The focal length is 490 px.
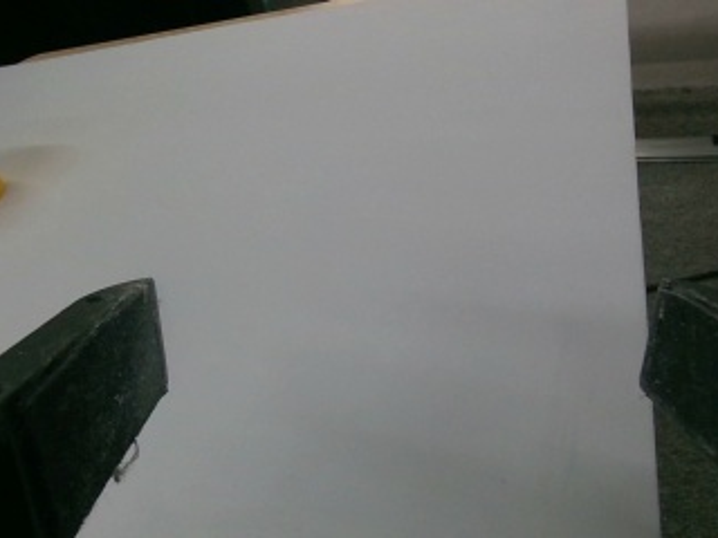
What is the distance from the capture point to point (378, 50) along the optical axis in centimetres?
33.3

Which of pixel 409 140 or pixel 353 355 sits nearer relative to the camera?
pixel 353 355

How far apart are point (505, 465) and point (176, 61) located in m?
0.455

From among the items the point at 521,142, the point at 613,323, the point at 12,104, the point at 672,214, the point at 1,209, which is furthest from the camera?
the point at 672,214

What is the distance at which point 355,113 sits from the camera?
27.4cm

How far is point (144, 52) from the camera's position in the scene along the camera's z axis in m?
0.510

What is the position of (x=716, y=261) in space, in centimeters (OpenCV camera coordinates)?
(66.7, -1.5, 89.7)

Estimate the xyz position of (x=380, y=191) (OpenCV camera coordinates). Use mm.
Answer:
(9, -34, 214)

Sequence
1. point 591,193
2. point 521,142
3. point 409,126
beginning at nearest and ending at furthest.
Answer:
point 591,193 < point 521,142 < point 409,126

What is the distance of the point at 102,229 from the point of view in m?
0.256

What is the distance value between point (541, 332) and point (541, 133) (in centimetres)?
10.8

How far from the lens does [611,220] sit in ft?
0.553

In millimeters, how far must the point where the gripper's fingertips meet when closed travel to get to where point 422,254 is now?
70

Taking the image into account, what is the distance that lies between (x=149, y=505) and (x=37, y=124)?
416 mm

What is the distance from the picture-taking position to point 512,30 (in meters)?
0.298

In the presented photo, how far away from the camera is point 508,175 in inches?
7.83

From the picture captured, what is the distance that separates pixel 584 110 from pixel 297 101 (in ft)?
0.554

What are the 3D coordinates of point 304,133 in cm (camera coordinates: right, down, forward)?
(-3.1, -7.6, 27.3)

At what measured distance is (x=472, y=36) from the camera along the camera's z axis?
307 millimetres

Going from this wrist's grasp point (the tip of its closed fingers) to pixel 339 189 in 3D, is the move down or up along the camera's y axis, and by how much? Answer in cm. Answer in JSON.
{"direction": "up", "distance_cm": 4.3}

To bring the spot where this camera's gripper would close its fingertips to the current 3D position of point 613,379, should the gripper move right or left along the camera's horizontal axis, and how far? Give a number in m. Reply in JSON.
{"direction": "right", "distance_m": 0.058}

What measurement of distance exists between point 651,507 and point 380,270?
0.107 meters

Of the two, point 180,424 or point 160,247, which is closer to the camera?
point 180,424

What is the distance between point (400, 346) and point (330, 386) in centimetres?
2.5

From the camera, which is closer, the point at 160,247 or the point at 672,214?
the point at 160,247

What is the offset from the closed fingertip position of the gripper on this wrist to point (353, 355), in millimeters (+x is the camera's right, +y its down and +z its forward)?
(-11, 21, 44)

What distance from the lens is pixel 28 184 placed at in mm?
331
